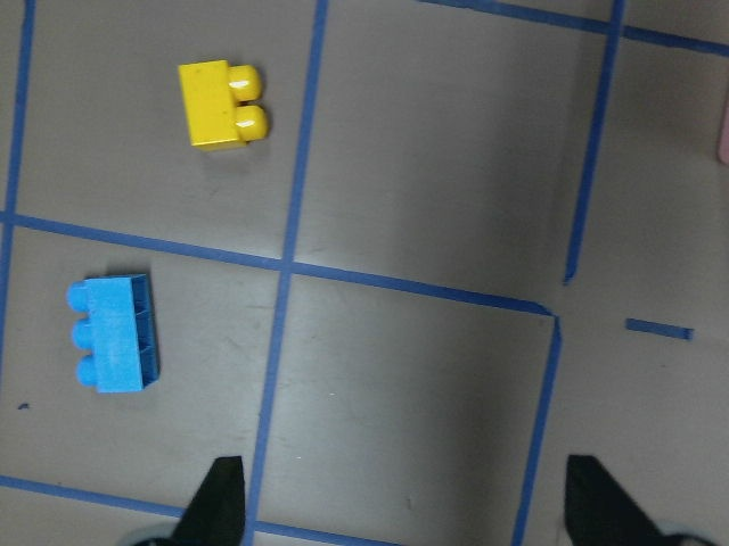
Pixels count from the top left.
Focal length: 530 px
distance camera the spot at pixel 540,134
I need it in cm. 44.4cm
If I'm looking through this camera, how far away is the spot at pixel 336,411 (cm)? 46.8cm
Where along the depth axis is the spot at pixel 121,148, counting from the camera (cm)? 44.7cm
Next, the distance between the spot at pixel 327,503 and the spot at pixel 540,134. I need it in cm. 37.3cm
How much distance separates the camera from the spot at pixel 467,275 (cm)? 45.6cm
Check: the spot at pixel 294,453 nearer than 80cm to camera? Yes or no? yes
